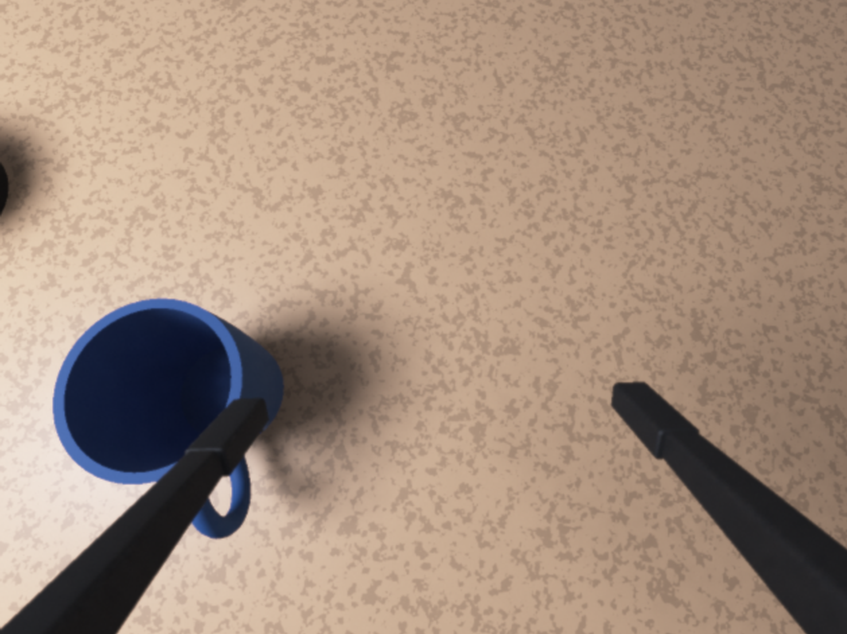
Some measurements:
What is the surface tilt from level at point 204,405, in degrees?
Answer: 0
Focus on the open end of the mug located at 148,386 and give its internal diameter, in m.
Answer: 0.074
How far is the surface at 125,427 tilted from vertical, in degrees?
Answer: 5
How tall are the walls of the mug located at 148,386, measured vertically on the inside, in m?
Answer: 0.073
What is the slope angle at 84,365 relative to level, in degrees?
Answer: 88
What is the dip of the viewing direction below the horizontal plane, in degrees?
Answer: 77
